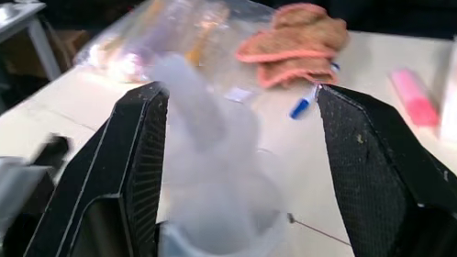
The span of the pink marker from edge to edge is 1.4 inches.
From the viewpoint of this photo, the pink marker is 17.5 inches away.
